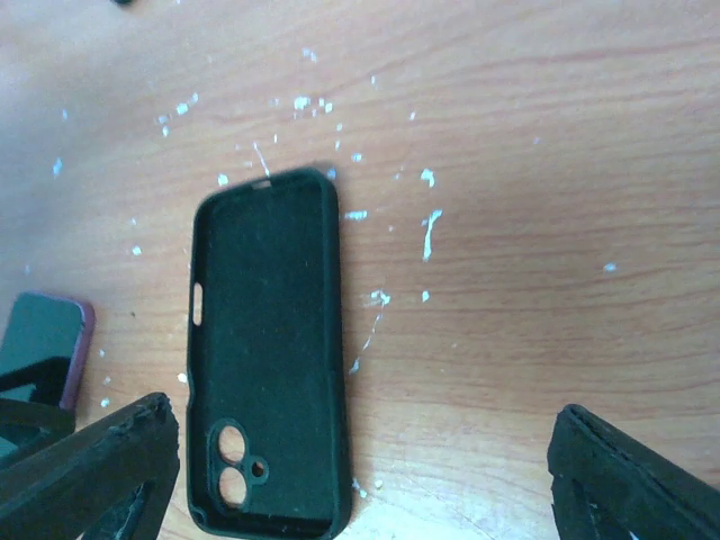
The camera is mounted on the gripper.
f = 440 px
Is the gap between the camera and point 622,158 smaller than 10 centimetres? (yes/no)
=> no
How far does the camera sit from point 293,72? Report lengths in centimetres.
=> Depth: 22.0 centimetres.
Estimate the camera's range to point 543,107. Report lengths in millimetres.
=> Around 164 millimetres.
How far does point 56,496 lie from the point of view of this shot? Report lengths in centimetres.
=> 6.0 centimetres.
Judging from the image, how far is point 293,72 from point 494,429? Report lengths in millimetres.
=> Looks like 186 millimetres.
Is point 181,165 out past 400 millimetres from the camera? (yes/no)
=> no
